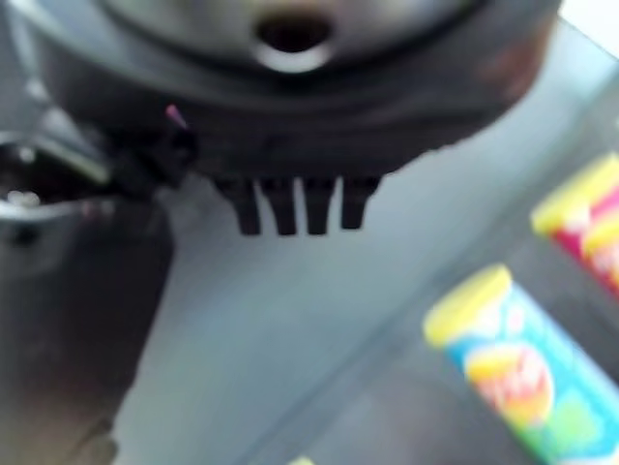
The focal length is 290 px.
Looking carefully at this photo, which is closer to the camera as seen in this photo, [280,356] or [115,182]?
[115,182]

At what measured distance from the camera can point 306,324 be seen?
0.293 metres

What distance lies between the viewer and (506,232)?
328 mm

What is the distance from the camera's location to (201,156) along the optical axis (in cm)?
6.5

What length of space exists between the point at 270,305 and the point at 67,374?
22.7 centimetres

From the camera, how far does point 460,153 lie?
1.213ft

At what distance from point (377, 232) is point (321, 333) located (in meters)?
0.127

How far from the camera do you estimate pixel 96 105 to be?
0.166 feet

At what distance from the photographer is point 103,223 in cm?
6.0

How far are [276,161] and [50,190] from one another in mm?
51

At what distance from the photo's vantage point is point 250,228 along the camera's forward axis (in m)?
0.116

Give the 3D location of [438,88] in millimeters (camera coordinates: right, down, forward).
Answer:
(22, -26, 49)

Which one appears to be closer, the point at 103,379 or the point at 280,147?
the point at 280,147

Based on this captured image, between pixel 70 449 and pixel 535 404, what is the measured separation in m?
0.211

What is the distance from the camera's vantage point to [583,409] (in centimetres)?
14.6

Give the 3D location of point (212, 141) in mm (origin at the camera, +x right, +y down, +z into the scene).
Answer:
(-20, -21, 60)

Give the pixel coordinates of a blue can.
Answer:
[516, 362]
